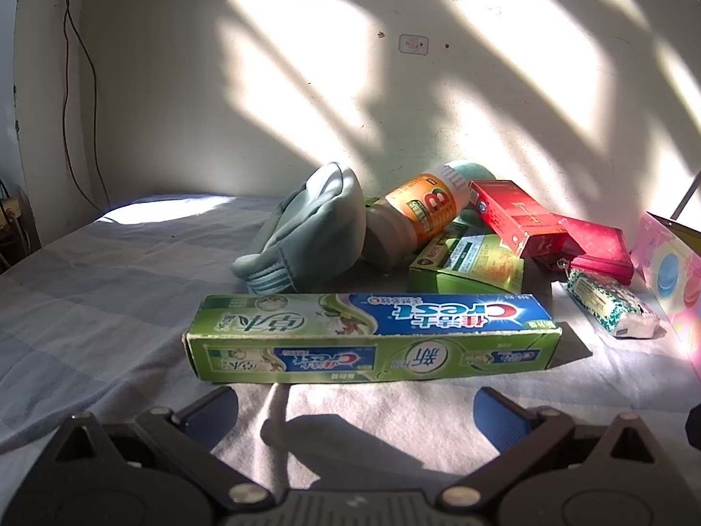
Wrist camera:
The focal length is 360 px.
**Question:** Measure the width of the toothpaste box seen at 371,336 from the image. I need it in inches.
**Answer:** 2 in

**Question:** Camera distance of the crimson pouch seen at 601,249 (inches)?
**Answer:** 11 in

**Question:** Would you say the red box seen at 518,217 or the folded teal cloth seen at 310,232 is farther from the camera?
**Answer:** the red box

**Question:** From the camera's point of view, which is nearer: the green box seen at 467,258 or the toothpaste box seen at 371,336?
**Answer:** the toothpaste box

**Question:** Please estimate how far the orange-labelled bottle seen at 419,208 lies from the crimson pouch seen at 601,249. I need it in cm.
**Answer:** 19 cm

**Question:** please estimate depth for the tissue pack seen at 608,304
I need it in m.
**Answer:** 0.22 m

